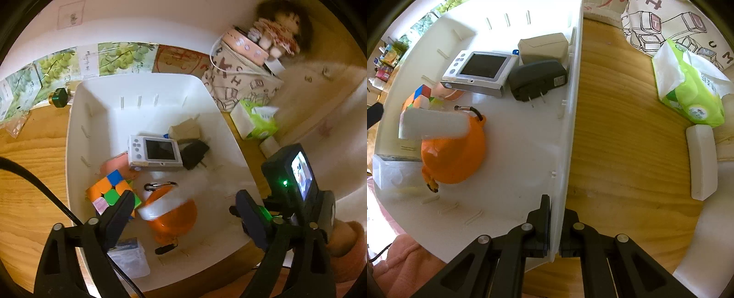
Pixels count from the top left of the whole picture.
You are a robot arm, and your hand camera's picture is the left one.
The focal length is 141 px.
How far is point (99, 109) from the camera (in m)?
0.241
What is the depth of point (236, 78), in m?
0.275
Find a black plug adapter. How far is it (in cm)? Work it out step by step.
Location: (195, 154)
Edges: (186, 146), (200, 161)
Size in the image = √((200 − 186)² + (161 − 146)²) = 21 px
True size ≈ 3.7 cm
Distance = focal length × true size / size in the image = 141 × 3.7 / 21 = 24.8 cm
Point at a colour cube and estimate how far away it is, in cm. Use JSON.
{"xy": [110, 190], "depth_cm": 15.1}
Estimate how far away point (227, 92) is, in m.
0.318
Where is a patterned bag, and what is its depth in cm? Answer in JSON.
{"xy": [241, 76], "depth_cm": 26.7}
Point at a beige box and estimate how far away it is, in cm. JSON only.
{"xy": [186, 131], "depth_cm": 27.2}
